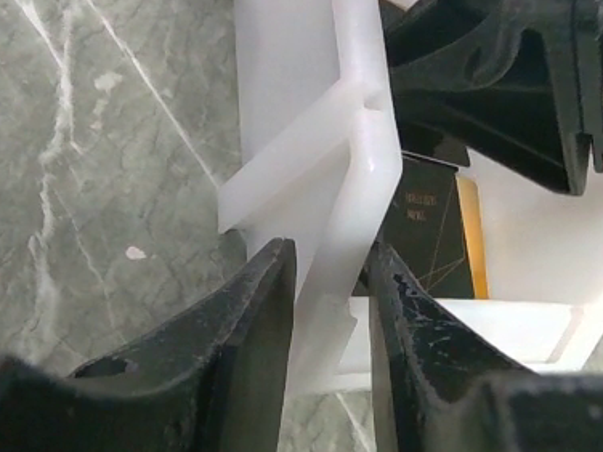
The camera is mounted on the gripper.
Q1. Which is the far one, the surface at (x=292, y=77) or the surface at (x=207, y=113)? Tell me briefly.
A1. That would be the surface at (x=207, y=113).

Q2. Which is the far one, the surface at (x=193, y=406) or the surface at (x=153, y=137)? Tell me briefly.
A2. That would be the surface at (x=153, y=137).

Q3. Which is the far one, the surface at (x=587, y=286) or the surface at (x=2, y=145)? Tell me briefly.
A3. That would be the surface at (x=587, y=286).

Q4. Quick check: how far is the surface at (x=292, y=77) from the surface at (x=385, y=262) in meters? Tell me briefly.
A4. 0.075 m

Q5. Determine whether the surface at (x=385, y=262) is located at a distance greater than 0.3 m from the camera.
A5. no

